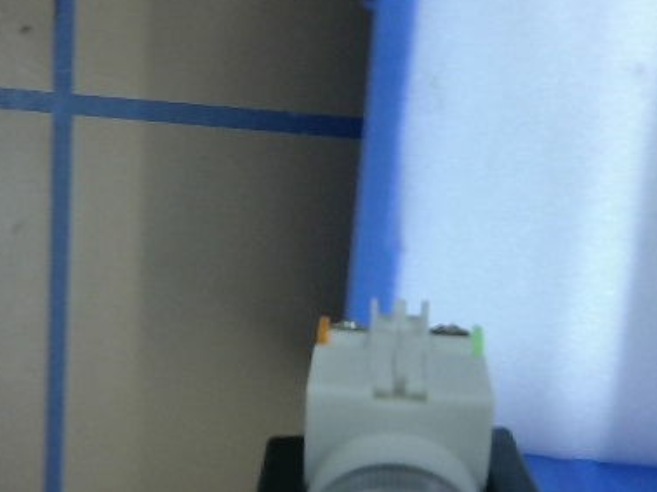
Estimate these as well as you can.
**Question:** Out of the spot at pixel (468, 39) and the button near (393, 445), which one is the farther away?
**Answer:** The spot at pixel (468, 39)

